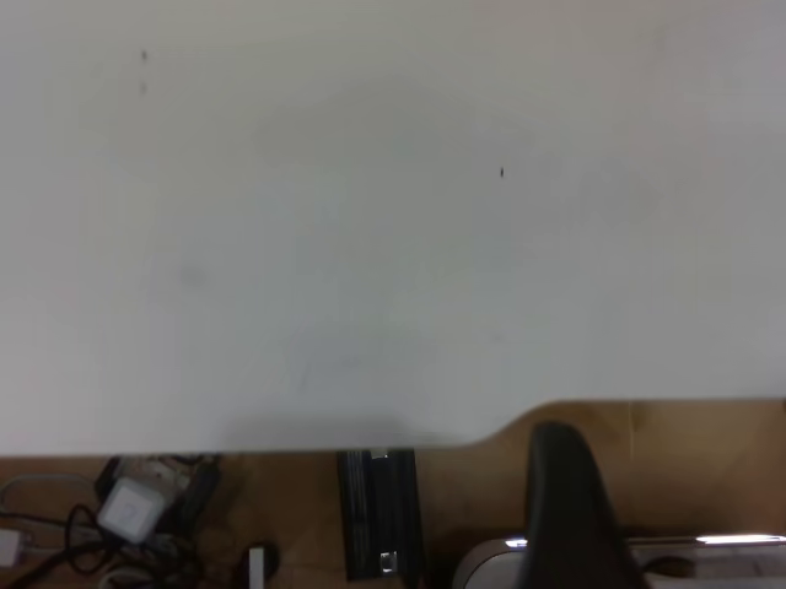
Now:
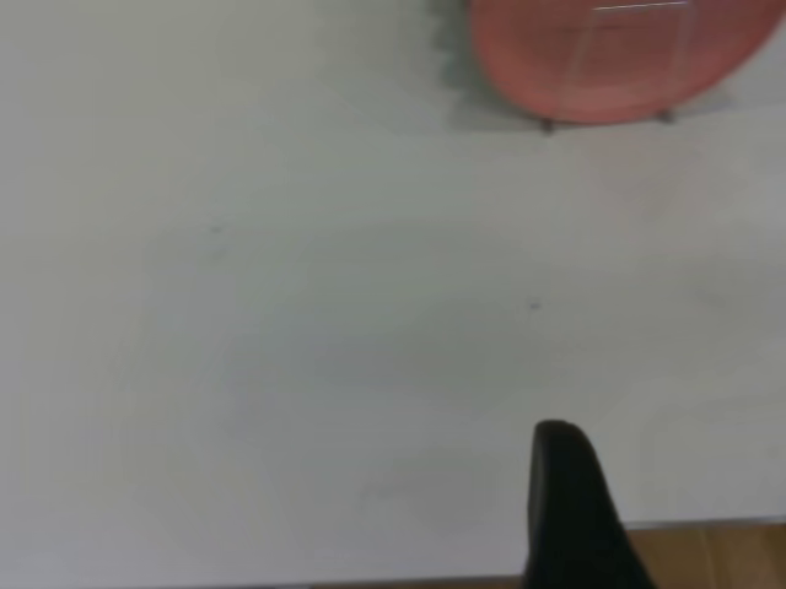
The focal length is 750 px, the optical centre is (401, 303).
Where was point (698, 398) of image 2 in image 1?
[658, 279]
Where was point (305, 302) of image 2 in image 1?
[252, 151]
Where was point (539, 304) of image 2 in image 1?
[509, 169]
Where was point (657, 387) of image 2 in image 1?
[619, 266]
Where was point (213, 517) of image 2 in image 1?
[160, 382]
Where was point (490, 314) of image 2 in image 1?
[456, 177]
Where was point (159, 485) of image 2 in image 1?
[101, 347]
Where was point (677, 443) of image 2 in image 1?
[630, 325]
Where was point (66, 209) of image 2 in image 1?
out of view
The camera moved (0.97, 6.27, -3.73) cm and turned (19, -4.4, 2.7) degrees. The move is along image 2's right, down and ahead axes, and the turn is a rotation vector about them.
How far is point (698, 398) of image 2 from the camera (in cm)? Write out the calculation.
In image 1: (658, 279)
Lens distortion: small
With the camera's turn undone = (658, 279) rotated by (-19, 4.4, -2.7) degrees = (742, 523)
Shift in y = 523 − 398 = 125 px
Pixels from centre = 523 − 303 = 220 px
Depth = (focal length × move down − pixels from centre × move ahead) / shift = (750 × 6.27 − 220 × (-3.73)) / 125 = (4702.5 − (-820.6)) / 125 = 5523.1 / 125 = 44.2 cm
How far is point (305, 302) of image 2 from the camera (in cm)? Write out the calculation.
In image 1: (252, 151)
Lens distortion: small
With the camera's turn undone = (252, 151) rotated by (-19, 4.4, -2.7) degrees = (312, 408)
Shift in y = 408 − 302 = 106 px
Pixels from centre = 408 − 303 = 105 px
Depth = (focal length × move down − pixels from centre × move ahead) / shift = (750 × 6.27 − 105 × (-3.73)) / 106 = (4702.5 − (-391.65)) / 106 = 5094.15 / 106 = 48.1 cm
